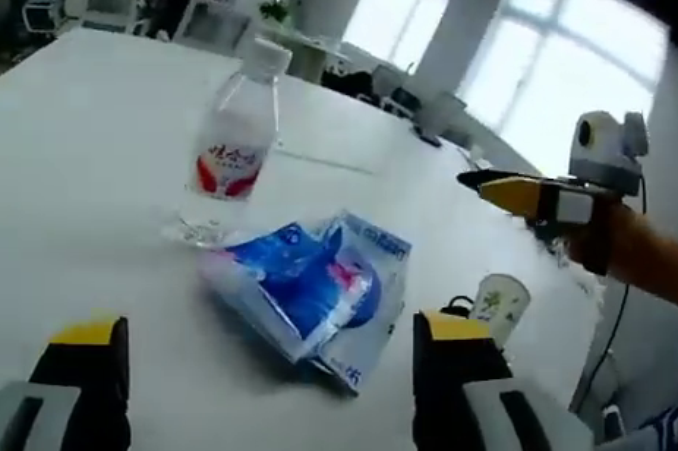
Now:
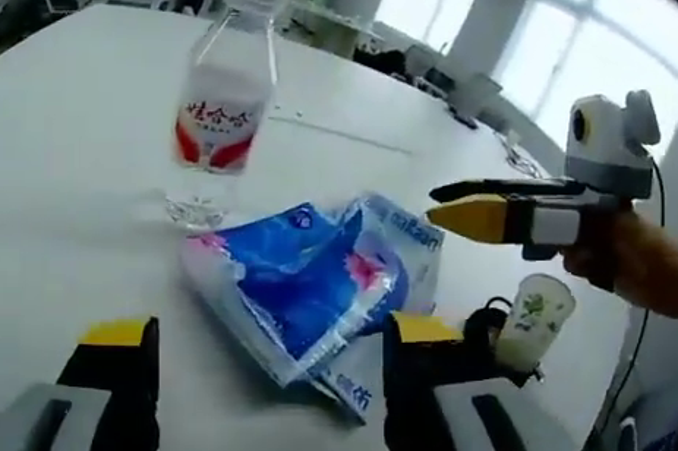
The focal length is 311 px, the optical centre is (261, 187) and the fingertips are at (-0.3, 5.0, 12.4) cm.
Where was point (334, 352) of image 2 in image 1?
[328, 338]
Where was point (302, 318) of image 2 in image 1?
[301, 312]
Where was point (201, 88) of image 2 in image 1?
[220, 132]
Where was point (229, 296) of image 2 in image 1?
[250, 295]
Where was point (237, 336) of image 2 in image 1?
[257, 326]
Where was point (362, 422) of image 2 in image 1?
[355, 393]
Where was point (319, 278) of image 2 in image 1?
[310, 282]
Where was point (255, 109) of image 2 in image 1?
[263, 149]
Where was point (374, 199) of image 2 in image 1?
[349, 218]
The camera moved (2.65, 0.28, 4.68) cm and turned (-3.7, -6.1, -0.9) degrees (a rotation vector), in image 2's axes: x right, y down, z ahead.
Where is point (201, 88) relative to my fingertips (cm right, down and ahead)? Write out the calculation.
Match in image 1: (220, 132)
Lens distortion: small
Without the rotation = (220, 132) rotated by (3.7, 6.1, 0.9) degrees = (254, 111)
Parallax in x = 254 - 201 = 53 px
Pixels from centre = 254 - 261 = -7 px
Depth = (focal length * move right - pixels from centre * move ahead) / parallax = (311 * 2.65 - (-7) * 4.68) / 53 = (824.15 - (-32.76)) / 53 = 856.91 / 53 = 16.2 cm
Right of the camera: about -3.3 cm
Down from the camera: about -5.4 cm
From the fingertips = (right, down, depth) - fingertips = (-3.3, -5.4, 16.2) - (-0.3, 5.0, 12.4) = (-3.0, -10.4, 3.8) cm
Would closing now pinch that exact spot? no
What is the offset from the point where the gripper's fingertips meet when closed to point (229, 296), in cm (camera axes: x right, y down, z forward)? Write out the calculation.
Match in image 1: (250, 295)
Lens distortion: small
Without the rotation = (250, 295) rotated by (3.7, 6.1, 0.9) degrees = (282, 273)
Parallax in x = 282 - 229 = 53 px
Pixels from centre = 282 - 261 = 21 px
Depth = (focal length * move right - pixels from centre * move ahead) / parallax = (311 * 2.65 - 21 * 4.68) / 53 = (824.15 - 98.28) / 53 = 725.87 / 53 = 13.7 cm
Right of the camera: about -1.5 cm
Down from the camera: about 5.0 cm
From the fingertips = (right, down, depth) - fingertips = (-1.5, 5.0, 13.7) - (-0.3, 5.0, 12.4) = (-1.2, 0.0, 1.3) cm
Would closing now pinch that exact spot? maybe
